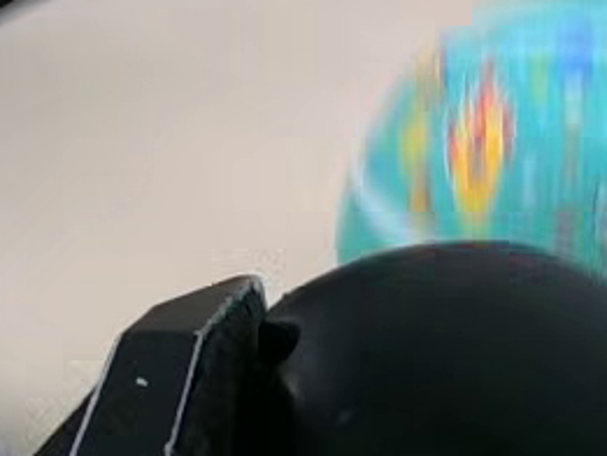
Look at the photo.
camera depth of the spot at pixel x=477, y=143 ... 22.2 centimetres
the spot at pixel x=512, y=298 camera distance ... 8.4 centimetres
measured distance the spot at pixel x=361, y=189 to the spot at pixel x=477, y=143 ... 3.7 centimetres
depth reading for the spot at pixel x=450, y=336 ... 8.0 centimetres
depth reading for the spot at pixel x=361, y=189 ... 24.5 centimetres
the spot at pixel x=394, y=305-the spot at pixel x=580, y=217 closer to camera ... the spot at pixel x=394, y=305
